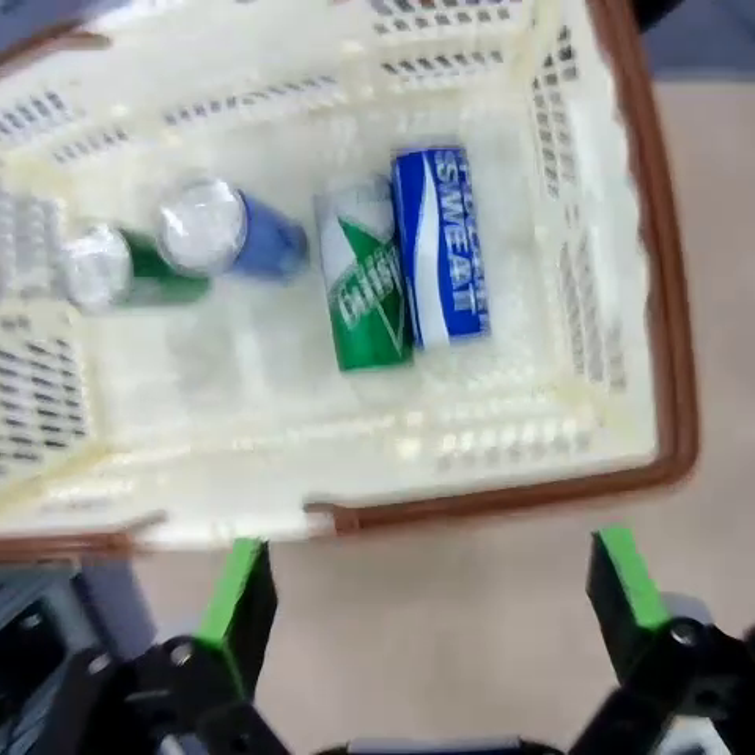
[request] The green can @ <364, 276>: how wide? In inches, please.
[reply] 2.0 inches.
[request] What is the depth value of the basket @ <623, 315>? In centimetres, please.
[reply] 23.0 centimetres.
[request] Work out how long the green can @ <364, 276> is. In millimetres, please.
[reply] 119 millimetres.
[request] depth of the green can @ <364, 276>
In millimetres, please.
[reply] 347 millimetres.
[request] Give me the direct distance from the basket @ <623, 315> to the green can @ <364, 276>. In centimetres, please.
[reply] 17.4 centimetres.
